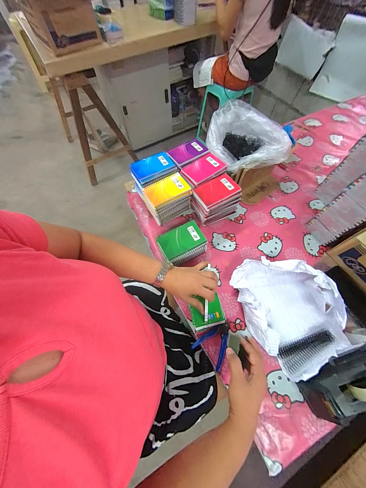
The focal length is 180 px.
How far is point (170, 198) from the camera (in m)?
0.553
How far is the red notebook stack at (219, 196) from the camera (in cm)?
60.4
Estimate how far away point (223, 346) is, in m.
0.462
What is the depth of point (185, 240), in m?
0.530
